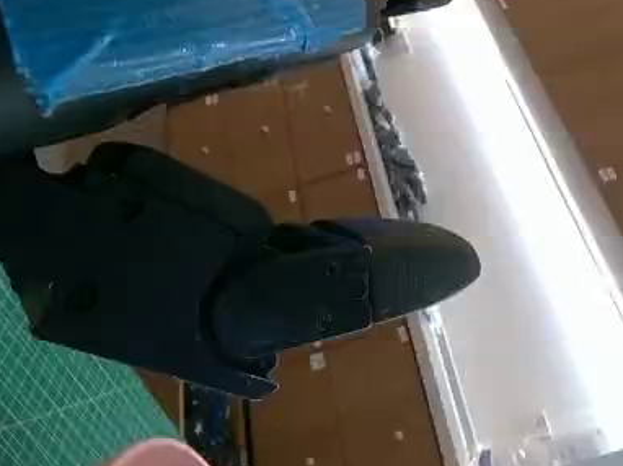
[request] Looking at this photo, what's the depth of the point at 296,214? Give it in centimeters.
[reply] Approximately 236.0 cm
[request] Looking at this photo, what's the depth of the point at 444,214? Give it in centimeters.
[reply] Approximately 256.4 cm
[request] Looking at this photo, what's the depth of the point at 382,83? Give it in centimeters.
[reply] Approximately 304.1 cm
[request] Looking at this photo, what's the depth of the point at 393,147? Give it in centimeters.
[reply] Approximately 272.9 cm
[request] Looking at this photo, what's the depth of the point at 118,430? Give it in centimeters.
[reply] Approximately 48.8 cm
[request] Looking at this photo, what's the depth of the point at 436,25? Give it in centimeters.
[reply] Approximately 311.0 cm
